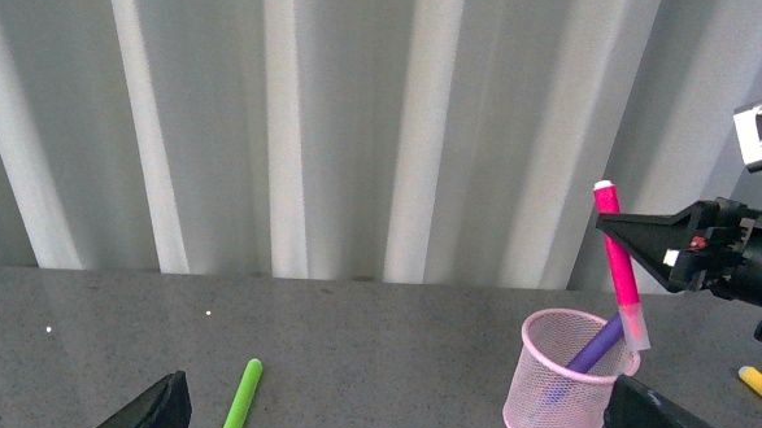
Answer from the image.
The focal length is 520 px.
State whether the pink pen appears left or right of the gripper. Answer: Right
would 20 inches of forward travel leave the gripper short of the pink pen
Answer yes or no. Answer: No
